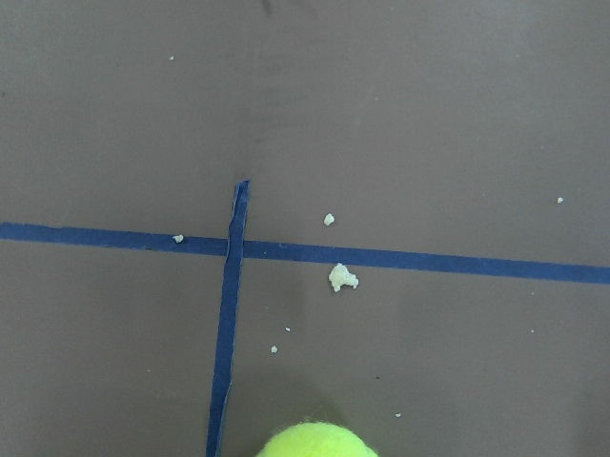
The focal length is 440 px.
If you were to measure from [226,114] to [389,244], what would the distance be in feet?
0.401

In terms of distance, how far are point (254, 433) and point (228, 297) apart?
7.4 centimetres

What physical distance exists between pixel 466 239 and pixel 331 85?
0.398 feet

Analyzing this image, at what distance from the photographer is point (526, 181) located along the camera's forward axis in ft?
0.860

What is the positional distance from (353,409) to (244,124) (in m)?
0.174

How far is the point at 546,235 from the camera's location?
0.258 meters

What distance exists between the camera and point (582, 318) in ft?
0.825

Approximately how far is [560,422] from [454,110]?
0.187 m

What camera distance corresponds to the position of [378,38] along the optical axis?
0.272 m

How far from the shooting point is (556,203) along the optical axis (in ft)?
0.855

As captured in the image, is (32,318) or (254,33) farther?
(254,33)

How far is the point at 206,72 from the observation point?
0.872 ft

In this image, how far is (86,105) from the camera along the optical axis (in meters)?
0.261

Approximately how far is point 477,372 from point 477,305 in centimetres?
3.7

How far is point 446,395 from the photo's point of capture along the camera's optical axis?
244 mm

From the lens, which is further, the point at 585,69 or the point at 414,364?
the point at 585,69

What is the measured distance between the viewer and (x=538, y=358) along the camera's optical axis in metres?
0.248

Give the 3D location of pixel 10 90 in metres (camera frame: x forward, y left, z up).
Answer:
(0.261, 0.175, 0.083)

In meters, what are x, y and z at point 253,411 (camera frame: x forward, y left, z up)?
(0.240, 0.028, -0.098)

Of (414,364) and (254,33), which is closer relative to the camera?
(414,364)

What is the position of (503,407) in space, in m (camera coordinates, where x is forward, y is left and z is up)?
(0.244, -0.109, -0.098)
